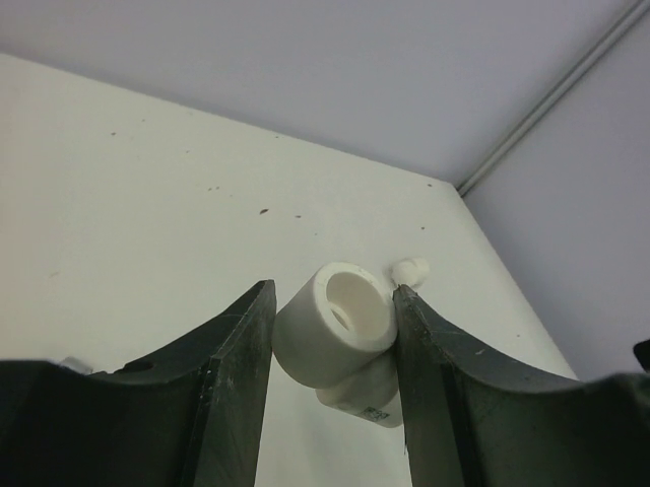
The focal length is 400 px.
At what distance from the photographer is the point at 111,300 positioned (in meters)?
0.35

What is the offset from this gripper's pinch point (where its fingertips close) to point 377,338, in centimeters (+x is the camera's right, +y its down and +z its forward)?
(1.4, 1.0, -2.6)

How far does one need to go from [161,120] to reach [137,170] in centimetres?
11.7

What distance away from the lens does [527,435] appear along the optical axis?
49 mm

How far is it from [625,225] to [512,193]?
0.23 metres

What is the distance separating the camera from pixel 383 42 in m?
0.60

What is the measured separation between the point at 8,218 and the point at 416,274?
45.8 centimetres

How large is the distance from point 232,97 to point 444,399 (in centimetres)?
61.5

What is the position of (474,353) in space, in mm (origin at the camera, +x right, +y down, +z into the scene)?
(31, 23, 83)

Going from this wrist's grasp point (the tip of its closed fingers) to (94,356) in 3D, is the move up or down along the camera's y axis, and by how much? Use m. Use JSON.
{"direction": "down", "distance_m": 0.070}

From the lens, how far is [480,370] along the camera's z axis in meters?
0.07

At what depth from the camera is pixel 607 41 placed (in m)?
0.70

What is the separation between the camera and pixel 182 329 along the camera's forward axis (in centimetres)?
36.3

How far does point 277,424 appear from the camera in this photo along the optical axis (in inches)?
13.79

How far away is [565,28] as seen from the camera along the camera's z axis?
2.226 feet

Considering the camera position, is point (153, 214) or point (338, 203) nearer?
point (153, 214)

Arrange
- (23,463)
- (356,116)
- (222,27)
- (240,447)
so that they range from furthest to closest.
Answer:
(356,116) > (222,27) > (240,447) > (23,463)

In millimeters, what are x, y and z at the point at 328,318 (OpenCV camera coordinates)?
(-1, 22, 117)

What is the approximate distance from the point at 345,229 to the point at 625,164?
0.50 metres

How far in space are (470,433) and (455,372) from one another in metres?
0.01

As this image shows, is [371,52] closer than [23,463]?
No

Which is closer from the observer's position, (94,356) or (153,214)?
(94,356)

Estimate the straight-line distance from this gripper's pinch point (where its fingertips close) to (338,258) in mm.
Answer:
394

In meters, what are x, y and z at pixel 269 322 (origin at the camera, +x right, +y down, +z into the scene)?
(-0.020, 0.026, 0.133)

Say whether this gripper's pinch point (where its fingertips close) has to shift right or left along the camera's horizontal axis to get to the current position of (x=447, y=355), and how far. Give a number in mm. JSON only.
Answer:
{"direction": "right", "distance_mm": 23}

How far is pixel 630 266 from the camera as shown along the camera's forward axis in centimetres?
65.0

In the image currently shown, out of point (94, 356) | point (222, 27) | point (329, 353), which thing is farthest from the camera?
point (222, 27)
